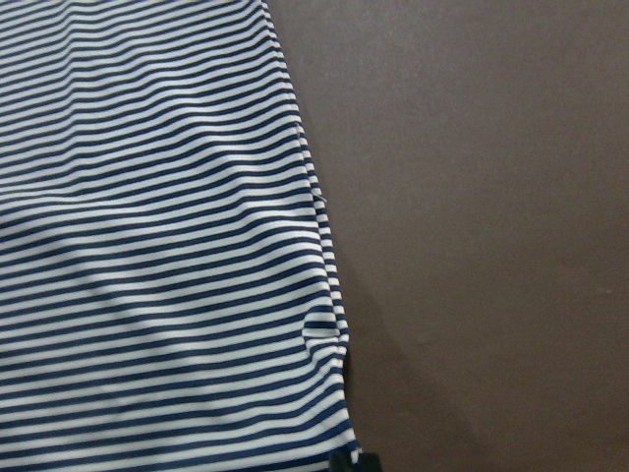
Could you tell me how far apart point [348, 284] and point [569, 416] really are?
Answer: 9.9cm
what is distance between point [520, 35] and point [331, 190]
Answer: 11.6cm
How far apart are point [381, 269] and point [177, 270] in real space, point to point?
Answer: 9.3cm
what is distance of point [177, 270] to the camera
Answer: 21.0cm
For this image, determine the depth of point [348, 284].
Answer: 19.9cm
